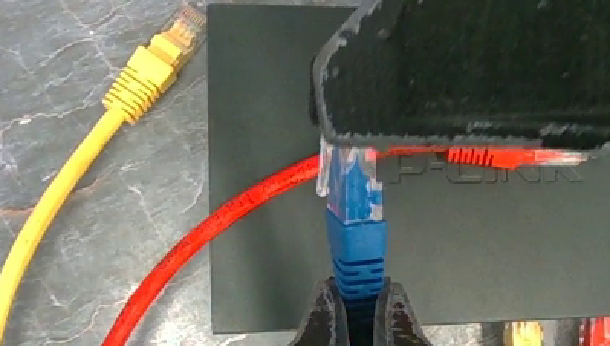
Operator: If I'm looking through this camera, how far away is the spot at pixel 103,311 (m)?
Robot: 0.222m
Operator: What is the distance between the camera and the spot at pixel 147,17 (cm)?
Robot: 23.2cm
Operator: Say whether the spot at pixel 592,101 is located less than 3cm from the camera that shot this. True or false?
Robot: false
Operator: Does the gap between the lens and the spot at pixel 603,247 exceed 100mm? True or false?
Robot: true
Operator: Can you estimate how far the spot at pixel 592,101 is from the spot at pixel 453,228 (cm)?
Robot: 12.6cm
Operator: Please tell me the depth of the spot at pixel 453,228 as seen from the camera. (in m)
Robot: 0.203m
